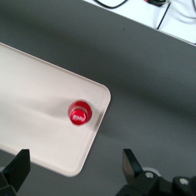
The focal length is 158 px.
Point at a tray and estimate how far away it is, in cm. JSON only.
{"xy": [13, 98], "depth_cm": 43.4}
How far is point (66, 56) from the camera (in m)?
0.435
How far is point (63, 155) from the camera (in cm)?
43.7
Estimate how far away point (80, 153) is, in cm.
43.8
